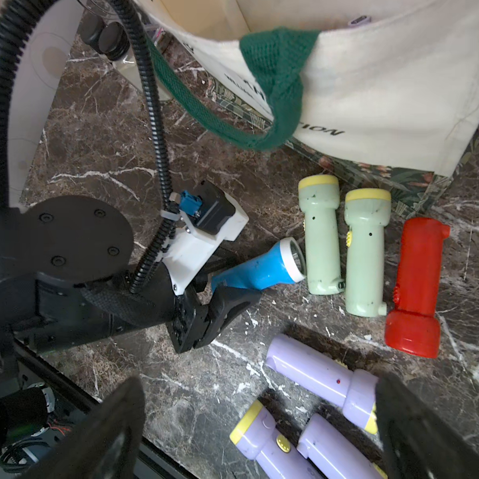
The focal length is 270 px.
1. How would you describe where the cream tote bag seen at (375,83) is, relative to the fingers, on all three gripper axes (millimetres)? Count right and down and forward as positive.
[+58, -92, +93]
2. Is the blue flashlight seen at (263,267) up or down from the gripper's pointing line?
down
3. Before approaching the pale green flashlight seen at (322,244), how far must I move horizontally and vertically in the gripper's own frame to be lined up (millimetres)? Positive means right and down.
[+66, +46]
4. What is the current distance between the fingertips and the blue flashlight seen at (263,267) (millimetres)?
208
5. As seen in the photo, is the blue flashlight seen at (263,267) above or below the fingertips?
above
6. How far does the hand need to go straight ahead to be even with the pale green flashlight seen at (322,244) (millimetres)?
192
